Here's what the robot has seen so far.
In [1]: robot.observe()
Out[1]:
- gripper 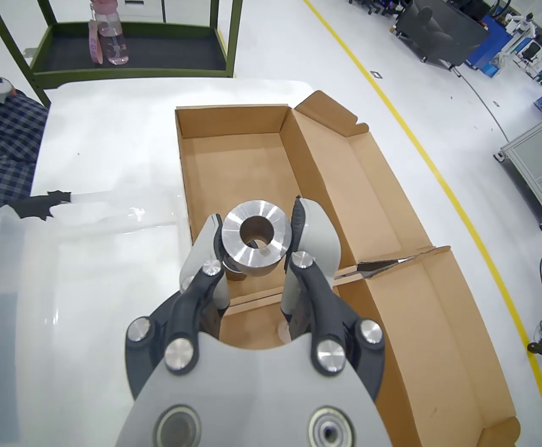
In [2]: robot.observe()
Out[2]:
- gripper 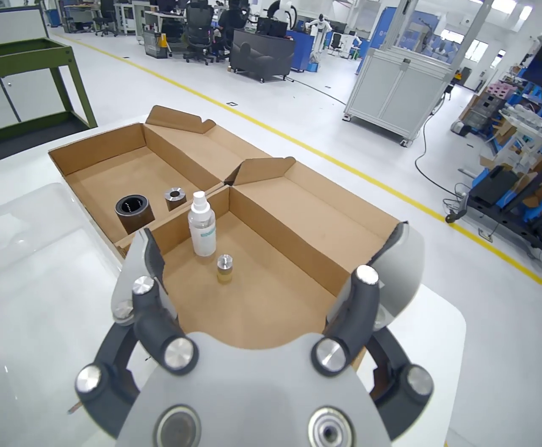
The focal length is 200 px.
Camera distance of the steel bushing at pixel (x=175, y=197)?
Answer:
about 0.382 m
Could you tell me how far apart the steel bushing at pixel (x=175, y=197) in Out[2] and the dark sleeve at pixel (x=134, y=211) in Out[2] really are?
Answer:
about 0.077 m
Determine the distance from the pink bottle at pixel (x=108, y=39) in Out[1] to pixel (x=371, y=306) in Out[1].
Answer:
about 1.098 m
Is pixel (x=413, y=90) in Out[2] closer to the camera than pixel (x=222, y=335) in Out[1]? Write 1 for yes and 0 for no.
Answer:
0
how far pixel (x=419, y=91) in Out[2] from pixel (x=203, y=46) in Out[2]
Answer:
about 3.974 m
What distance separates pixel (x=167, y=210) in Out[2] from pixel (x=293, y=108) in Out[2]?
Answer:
about 2.949 m
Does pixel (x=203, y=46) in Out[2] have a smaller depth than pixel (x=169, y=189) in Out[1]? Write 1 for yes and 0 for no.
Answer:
0
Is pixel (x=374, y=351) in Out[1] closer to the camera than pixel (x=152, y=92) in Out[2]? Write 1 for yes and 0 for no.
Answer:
1
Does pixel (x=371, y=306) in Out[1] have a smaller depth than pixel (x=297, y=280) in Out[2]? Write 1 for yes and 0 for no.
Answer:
1
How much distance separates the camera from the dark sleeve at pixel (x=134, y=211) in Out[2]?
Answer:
about 0.323 m
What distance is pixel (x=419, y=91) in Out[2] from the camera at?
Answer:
about 2.227 m
